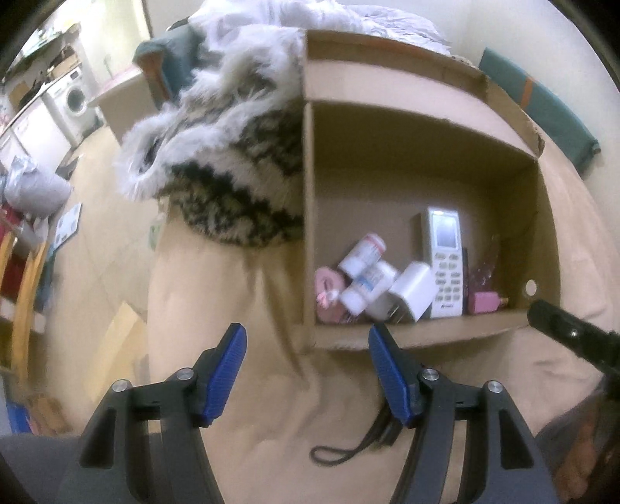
From where this photo was taken, how far away is pixel column 273, row 250? 25.8 centimeters.
What's the range from the camera to pixel column 394, row 304? 20.7 centimeters.
Guess how far pixel column 160, row 207 is from the lens. 85.6 centimeters.
